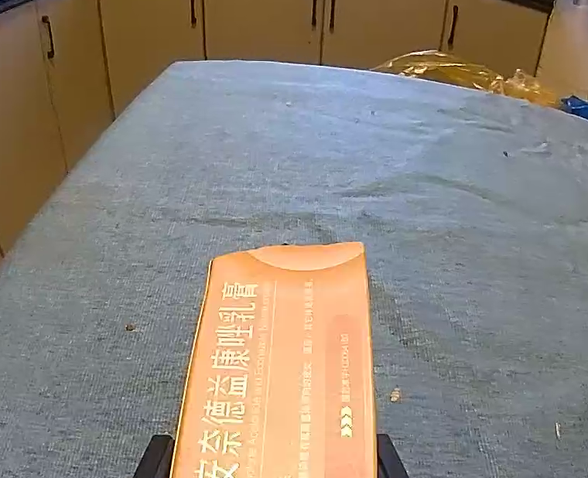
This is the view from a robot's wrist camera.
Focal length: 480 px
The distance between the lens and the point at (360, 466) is 96mm.
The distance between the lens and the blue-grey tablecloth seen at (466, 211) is 260mm.
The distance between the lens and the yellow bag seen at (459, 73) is 898mm.
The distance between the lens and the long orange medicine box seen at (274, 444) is 100mm.
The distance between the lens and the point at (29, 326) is 170mm.
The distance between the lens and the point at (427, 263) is 219mm.
